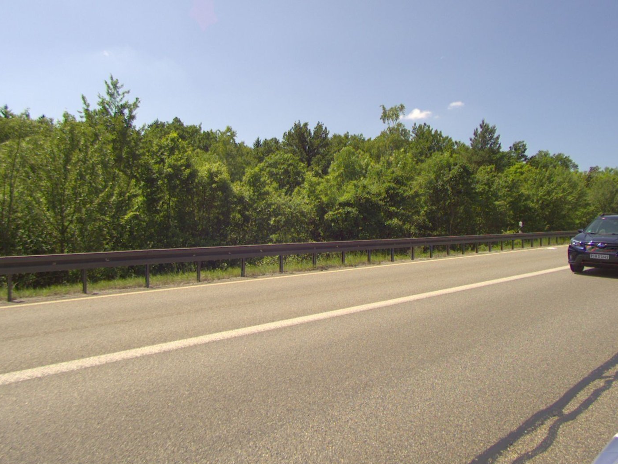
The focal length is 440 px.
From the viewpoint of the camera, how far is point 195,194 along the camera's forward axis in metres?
22.2

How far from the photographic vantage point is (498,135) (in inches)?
1678

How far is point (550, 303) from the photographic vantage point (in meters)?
8.23

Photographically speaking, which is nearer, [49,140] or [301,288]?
[301,288]

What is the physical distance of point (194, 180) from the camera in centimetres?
2090

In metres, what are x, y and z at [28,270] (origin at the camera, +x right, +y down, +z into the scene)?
(-5.07, 0.68, 7.61)

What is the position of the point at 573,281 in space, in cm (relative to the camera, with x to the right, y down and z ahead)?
(632, 113, 1111)

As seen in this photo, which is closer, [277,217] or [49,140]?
[49,140]

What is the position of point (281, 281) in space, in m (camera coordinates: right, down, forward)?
(-0.65, 1.10, 10.20)

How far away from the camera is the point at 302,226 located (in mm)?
21844

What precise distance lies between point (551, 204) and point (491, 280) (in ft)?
131

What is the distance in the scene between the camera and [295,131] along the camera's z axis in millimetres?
55006

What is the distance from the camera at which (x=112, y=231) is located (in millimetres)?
15070

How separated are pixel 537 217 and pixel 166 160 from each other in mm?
38153

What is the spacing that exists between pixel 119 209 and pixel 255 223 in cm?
654

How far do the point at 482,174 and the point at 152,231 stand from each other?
2898 centimetres

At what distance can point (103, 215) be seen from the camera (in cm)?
1487

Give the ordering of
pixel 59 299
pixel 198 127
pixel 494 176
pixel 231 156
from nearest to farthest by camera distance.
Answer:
pixel 59 299
pixel 231 156
pixel 494 176
pixel 198 127

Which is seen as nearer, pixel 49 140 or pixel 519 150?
pixel 49 140

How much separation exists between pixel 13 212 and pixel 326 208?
1381cm

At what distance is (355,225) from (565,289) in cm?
1310

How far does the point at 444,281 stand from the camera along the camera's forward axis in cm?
1072

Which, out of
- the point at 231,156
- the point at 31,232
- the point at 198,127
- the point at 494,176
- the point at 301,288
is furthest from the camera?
the point at 198,127
